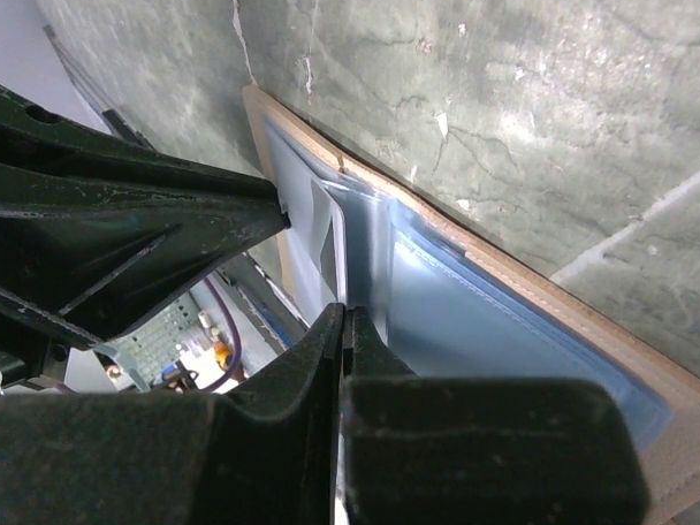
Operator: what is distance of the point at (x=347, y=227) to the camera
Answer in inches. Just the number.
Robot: 5.4
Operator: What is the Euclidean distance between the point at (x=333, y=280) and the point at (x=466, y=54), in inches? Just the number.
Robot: 3.9
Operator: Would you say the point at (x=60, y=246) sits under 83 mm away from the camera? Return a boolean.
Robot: False
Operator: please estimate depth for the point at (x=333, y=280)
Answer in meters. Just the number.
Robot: 0.162
